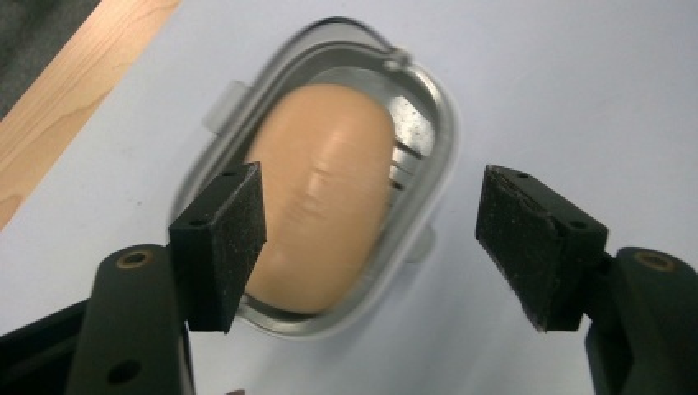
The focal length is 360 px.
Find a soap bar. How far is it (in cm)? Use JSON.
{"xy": [323, 144], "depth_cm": 15.7}
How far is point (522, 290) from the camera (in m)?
0.09
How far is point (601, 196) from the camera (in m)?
0.19
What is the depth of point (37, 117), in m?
0.22
